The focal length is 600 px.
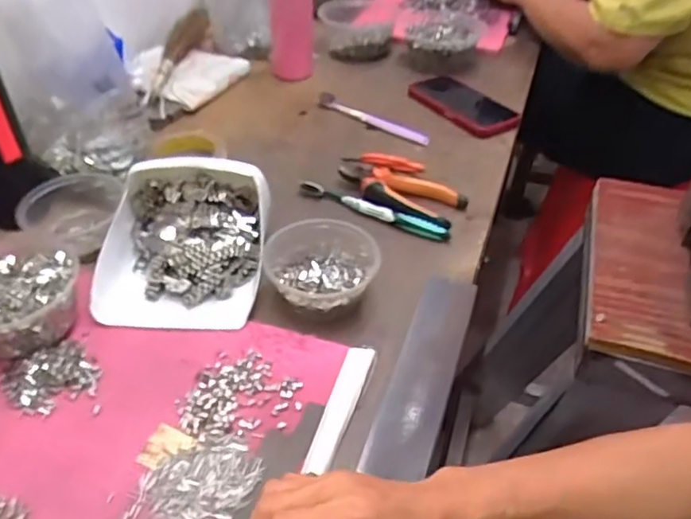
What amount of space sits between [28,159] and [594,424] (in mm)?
677

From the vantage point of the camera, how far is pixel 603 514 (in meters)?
0.392

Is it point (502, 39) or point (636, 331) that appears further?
point (502, 39)

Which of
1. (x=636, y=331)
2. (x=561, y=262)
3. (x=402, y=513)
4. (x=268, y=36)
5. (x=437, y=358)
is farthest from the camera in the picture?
(x=268, y=36)

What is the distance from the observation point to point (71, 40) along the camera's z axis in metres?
0.620

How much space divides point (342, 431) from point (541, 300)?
0.541 meters

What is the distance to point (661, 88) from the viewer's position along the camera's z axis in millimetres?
1087

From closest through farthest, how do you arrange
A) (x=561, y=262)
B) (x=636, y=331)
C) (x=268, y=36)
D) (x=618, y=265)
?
(x=636, y=331), (x=618, y=265), (x=561, y=262), (x=268, y=36)

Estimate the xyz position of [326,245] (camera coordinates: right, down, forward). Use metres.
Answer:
(-0.019, -0.014, 0.595)

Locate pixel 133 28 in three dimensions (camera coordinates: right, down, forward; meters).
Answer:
(-0.435, -0.475, 1.217)

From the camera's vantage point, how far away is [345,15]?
114.0 centimetres

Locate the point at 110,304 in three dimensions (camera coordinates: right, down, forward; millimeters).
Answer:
(-216, 41, 544)

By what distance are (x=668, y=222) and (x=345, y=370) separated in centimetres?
47.6

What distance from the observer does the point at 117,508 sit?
0.407m

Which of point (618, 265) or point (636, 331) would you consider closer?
point (636, 331)

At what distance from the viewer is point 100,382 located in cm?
48.7

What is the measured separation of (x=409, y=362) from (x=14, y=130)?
45.9 cm

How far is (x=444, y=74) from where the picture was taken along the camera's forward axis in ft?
3.082

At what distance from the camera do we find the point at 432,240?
0.648 metres

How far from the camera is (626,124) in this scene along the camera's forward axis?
132.7 centimetres

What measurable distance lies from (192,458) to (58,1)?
0.464 m

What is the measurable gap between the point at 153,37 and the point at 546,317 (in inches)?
37.32
